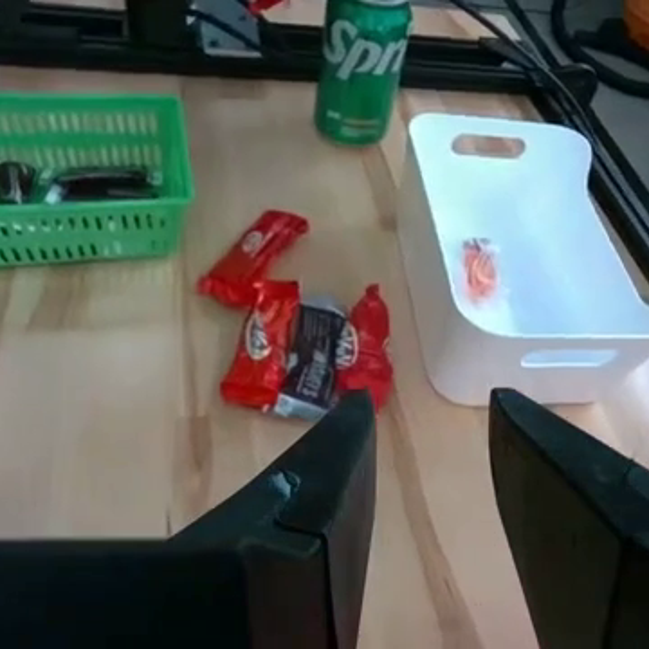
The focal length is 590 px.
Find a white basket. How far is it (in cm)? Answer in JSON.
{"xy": [536, 253], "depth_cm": 45.2}
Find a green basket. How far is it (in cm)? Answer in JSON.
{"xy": [51, 172], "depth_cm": 39.9}
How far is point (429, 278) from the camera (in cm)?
34.9
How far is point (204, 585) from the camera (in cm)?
3.4
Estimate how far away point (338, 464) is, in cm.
7.4
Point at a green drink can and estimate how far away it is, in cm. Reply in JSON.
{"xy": [363, 63], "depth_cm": 43.1}
